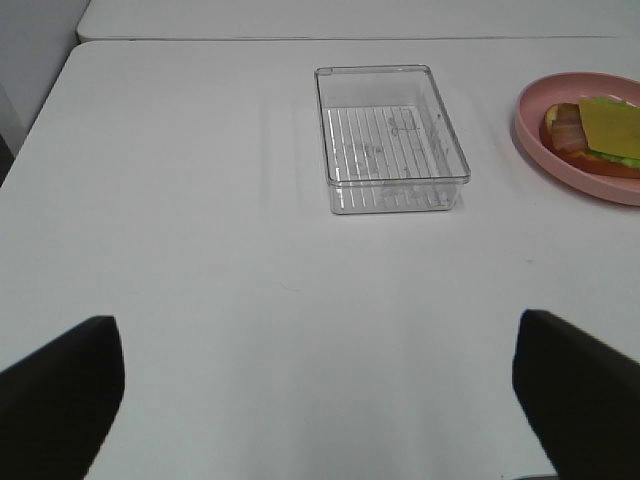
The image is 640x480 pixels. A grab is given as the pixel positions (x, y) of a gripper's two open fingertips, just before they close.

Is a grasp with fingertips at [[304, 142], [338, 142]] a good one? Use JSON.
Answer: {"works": true}

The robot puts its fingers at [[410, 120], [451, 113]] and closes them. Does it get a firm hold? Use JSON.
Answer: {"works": true}

